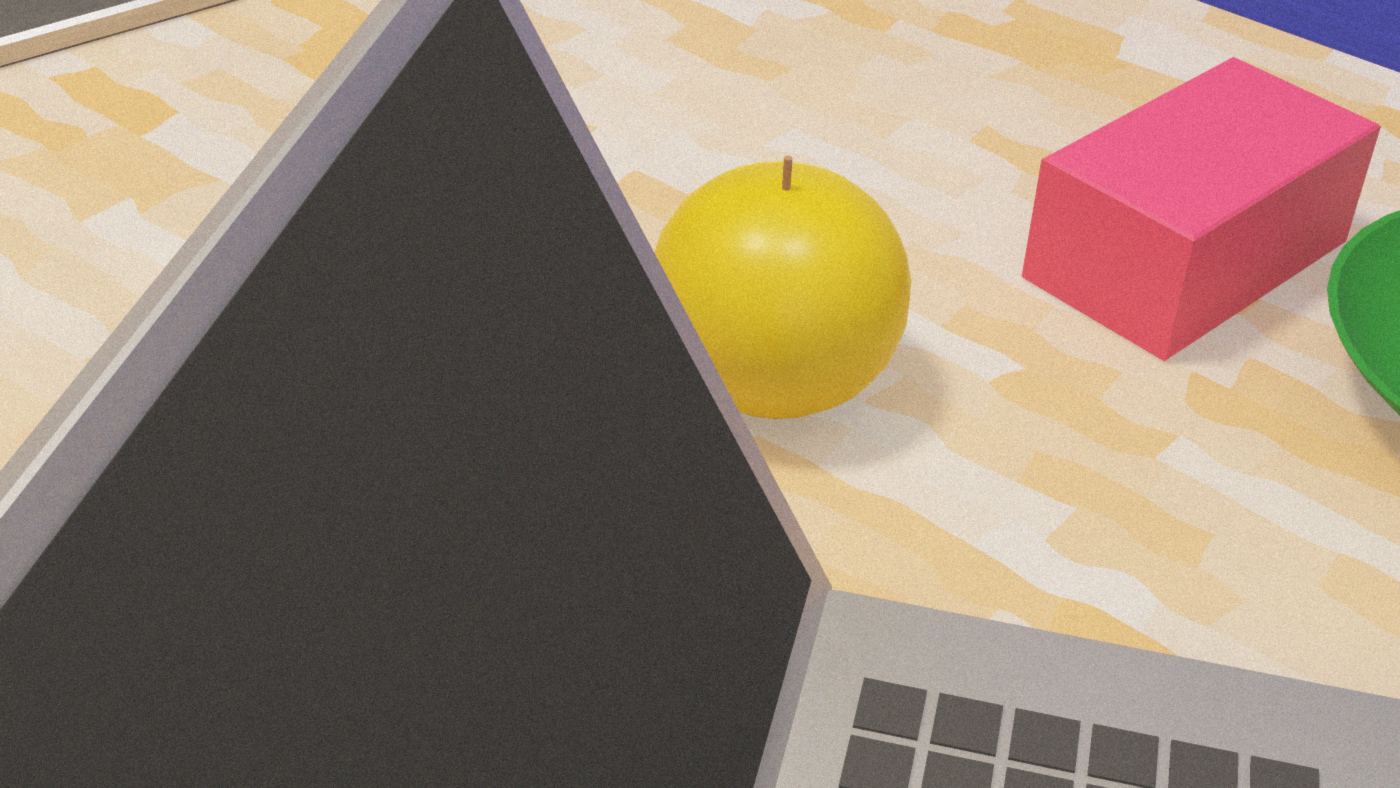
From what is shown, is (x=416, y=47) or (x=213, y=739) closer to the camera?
(x=213, y=739)

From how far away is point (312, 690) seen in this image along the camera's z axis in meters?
0.297

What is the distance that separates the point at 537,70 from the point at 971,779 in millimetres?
194

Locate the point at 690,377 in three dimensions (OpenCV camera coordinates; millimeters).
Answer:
(-2, -4, 440)

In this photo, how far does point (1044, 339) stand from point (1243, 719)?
16.9 cm

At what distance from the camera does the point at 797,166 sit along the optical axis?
0.541 metres

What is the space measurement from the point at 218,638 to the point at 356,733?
0.035 m

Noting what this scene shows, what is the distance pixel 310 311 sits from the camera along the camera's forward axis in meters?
0.316

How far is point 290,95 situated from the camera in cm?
69.7

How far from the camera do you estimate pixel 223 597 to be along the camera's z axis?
0.929 feet

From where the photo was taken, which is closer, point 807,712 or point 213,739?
point 213,739

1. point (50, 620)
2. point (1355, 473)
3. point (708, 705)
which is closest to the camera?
point (50, 620)

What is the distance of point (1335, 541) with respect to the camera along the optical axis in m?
0.526

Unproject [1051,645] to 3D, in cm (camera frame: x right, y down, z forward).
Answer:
(9.0, 6.4, 47.6)

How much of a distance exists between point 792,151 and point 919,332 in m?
0.113

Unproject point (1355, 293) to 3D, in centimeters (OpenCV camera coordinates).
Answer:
(20.6, -3.2, 58.5)

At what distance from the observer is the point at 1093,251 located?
1.933 ft

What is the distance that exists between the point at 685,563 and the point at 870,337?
5.09 inches

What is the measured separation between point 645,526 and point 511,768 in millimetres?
79

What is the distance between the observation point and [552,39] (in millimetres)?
736

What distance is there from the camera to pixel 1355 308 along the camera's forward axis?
0.580 meters

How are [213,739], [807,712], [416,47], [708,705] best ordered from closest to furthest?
1. [213,739]
2. [416,47]
3. [708,705]
4. [807,712]

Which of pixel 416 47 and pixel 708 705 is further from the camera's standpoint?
pixel 708 705
